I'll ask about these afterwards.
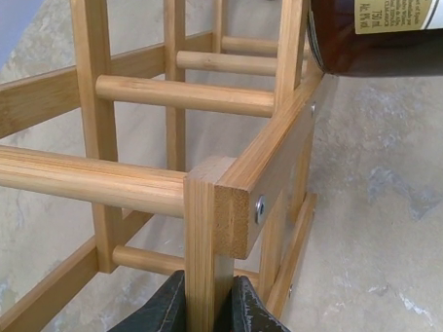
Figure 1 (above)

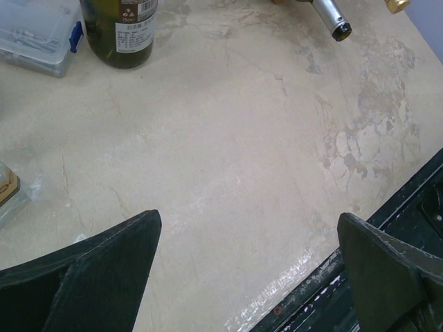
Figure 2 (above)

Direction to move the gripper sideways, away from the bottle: right.
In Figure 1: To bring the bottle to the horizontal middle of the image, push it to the left.
